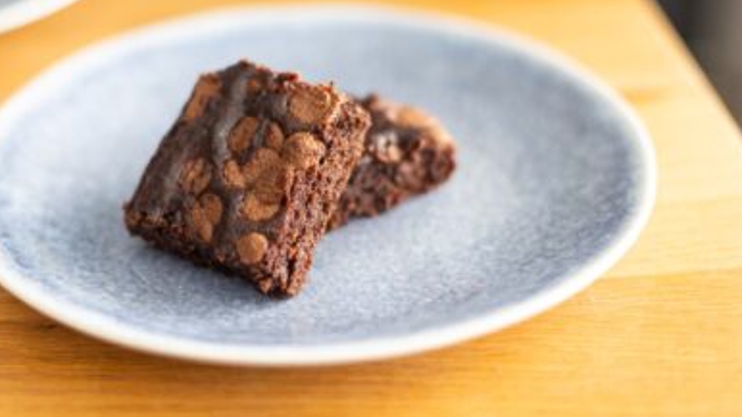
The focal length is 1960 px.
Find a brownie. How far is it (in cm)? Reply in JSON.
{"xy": [250, 175], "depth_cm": 55.2}
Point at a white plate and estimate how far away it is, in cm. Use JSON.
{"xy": [370, 269], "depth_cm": 56.5}
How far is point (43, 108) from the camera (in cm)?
63.6
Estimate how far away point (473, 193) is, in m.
0.604
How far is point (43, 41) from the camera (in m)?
0.746
